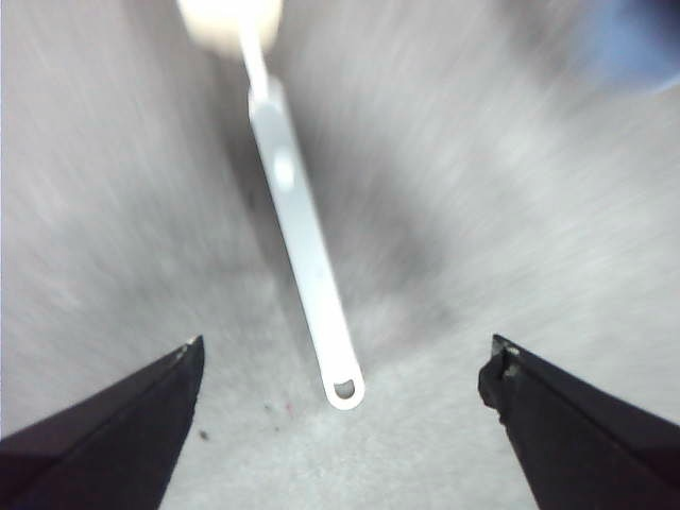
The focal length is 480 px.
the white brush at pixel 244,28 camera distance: 10.0 in
